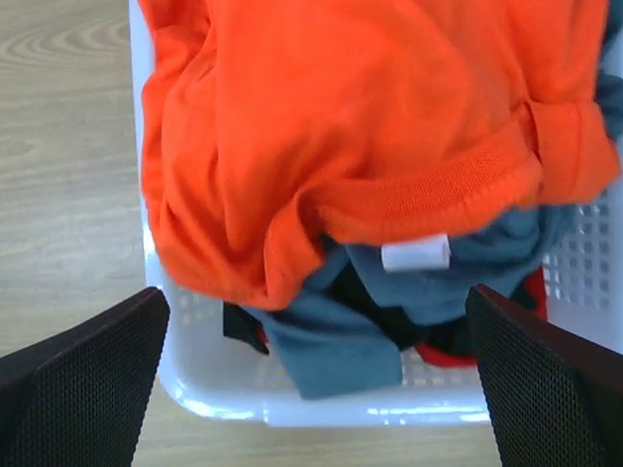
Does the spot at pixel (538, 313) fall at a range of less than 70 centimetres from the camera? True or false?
true

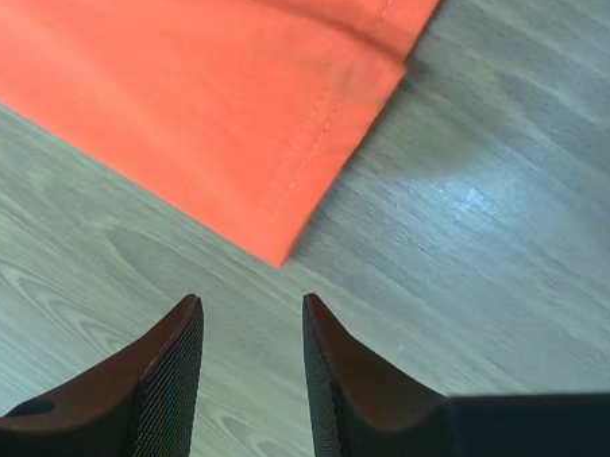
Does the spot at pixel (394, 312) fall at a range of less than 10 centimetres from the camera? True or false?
false

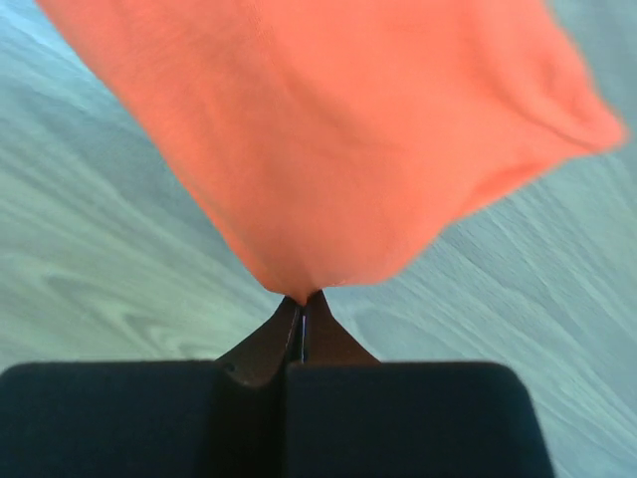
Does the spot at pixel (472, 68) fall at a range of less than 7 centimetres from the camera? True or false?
false

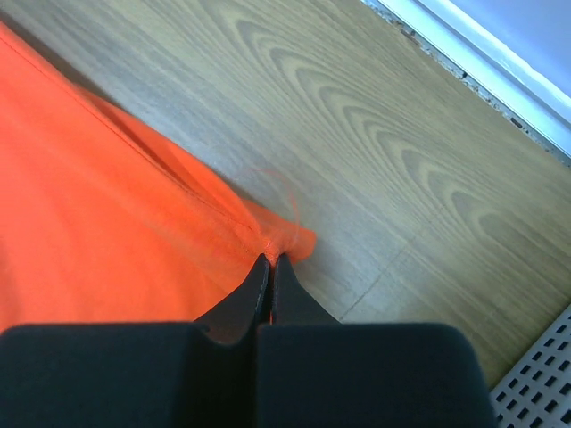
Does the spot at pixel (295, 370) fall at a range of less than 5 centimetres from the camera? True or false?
true

